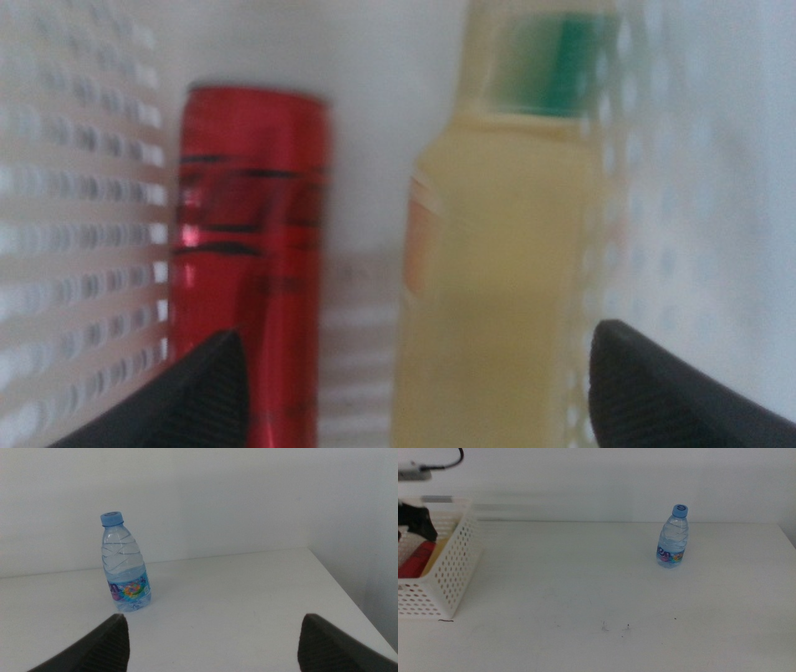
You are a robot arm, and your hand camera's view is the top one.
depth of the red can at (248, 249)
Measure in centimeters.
It's 20.1 centimeters away.

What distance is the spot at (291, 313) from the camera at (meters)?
Approximately 0.205 meters.

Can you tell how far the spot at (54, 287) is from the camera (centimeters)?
The depth is 16.7 centimeters.

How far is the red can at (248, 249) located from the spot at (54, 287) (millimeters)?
Looks like 60 millimeters.

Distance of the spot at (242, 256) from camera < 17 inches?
yep

